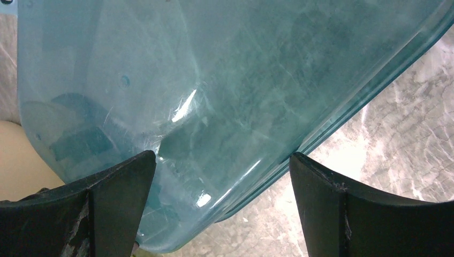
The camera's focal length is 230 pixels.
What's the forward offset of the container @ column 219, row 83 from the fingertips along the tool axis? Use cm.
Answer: around 8.4 cm
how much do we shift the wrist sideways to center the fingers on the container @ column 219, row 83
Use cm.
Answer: left: 0.5 cm
